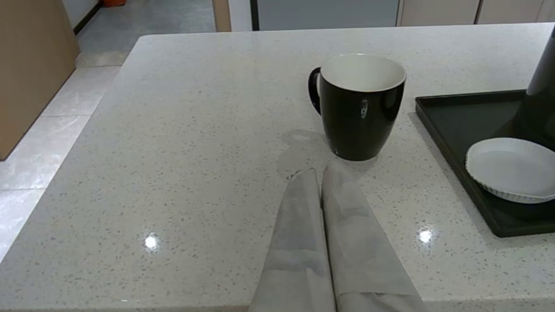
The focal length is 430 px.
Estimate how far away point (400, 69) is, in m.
0.451
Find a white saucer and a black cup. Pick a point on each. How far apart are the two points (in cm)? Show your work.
White saucer: at (514, 166), depth ≈ 46.1 cm
Black cup: at (356, 103), depth ≈ 42.4 cm
Offset in the image plane ≈ 18.9 cm
Depth offset = 46.1 - 42.4 = 3.7 cm
Total distance = √(offset in the image plane² + depth offset²) = √(18.9² + 3.7²) = 19.3 cm
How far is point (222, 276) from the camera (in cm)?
37.2
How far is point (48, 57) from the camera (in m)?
2.355
